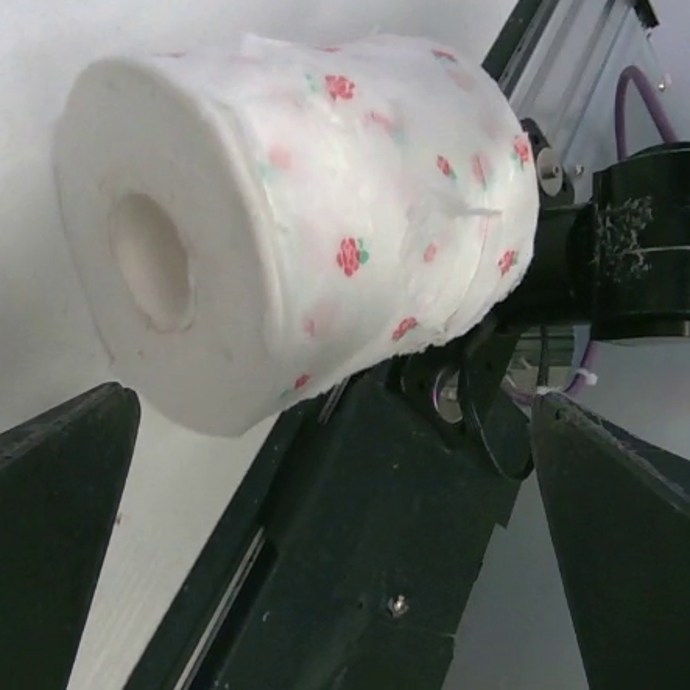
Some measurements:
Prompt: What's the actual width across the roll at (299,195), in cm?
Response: It measures about 9.5 centimeters.

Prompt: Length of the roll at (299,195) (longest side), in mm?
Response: 156 millimeters, roughly.

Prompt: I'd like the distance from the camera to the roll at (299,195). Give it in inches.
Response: It's 6.2 inches away.

